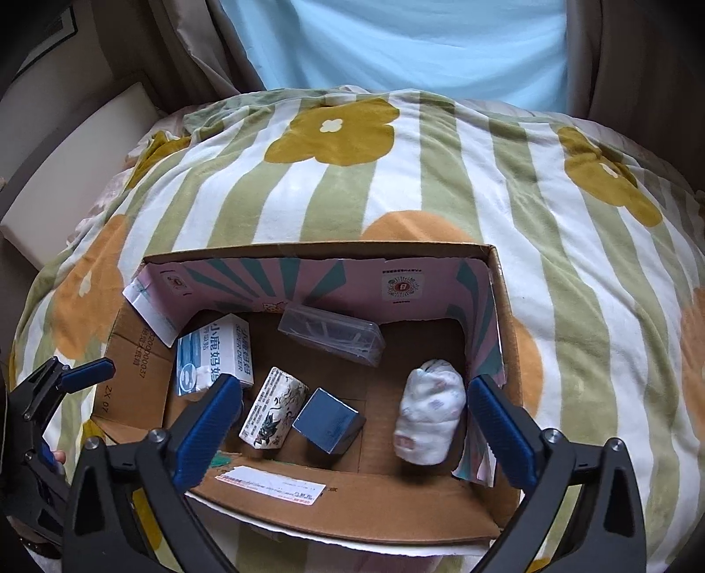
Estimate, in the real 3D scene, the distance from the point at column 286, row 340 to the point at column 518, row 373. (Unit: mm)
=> 201 mm
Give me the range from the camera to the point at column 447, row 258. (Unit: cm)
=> 16.5 cm
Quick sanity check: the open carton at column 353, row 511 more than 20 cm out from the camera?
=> no
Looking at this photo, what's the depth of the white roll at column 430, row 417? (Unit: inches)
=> 5.7 in
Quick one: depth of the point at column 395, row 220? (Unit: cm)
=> 29.0 cm
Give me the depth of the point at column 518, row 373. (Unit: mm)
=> 114 mm
